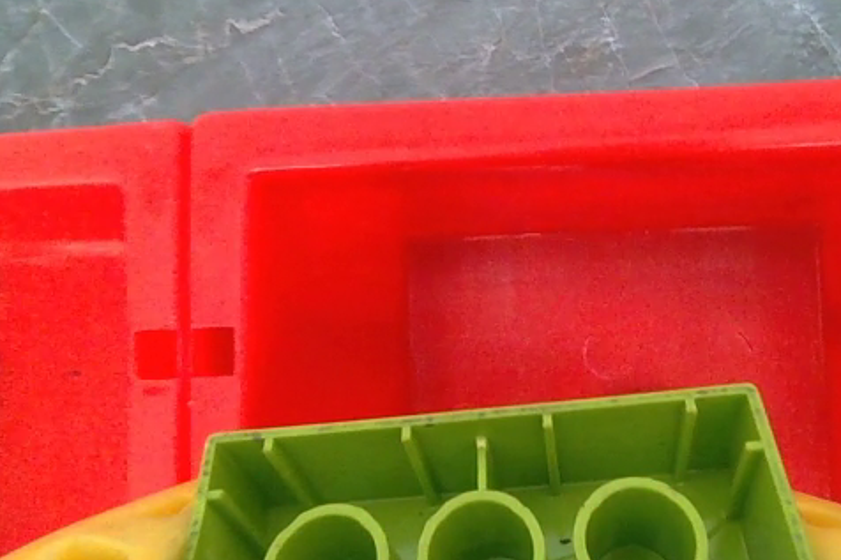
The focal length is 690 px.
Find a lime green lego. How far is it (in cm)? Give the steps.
Position in the image: (590, 544)
Edge pixels: (189, 538), (804, 538)
Span in pixels = 804 − 189 = 615 px
Real span ≈ 6.4 cm
Depth = focal length × real span / span in pixels = 690 × 6.4 / 615 = 7.2 cm
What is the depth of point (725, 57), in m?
0.17
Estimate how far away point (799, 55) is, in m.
0.17
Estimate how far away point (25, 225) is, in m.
0.13
